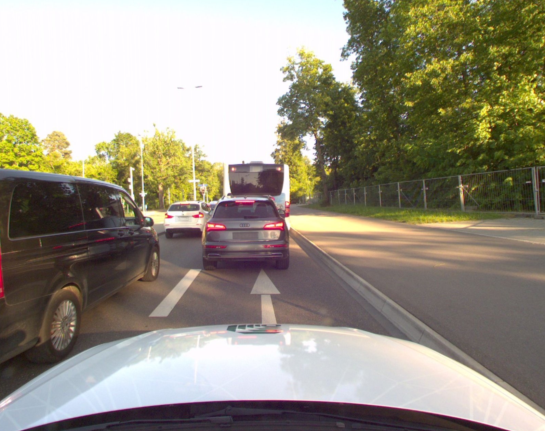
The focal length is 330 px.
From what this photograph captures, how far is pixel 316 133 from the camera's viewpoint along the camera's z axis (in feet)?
130

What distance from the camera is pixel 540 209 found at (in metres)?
16.0

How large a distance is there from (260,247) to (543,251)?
574cm

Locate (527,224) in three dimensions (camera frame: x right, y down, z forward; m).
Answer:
(8.68, 0.26, 12.02)

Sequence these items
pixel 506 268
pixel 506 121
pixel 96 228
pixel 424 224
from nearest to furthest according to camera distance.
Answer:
pixel 96 228 → pixel 506 268 → pixel 424 224 → pixel 506 121

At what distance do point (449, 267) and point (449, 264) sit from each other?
0.35 metres

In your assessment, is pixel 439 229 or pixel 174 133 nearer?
pixel 439 229

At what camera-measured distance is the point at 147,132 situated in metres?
66.0

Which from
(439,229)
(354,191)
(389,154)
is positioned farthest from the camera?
(354,191)

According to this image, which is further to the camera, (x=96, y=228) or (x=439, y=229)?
(x=439, y=229)

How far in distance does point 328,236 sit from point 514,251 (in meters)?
5.47

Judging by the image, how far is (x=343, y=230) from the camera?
13.3m

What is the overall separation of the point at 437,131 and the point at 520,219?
11975 millimetres

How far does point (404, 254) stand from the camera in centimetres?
774

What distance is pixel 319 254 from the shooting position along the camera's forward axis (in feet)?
29.1

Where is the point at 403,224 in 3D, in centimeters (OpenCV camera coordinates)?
(555, 33, 1466)

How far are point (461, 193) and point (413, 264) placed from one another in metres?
12.3

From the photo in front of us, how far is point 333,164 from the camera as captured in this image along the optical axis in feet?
152

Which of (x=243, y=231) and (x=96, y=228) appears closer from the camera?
(x=96, y=228)

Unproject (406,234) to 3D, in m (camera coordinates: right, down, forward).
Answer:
(4.28, 0.59, 11.05)

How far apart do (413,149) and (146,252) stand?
18821 mm

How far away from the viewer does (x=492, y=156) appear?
17775mm

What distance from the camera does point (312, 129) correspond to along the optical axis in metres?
39.2
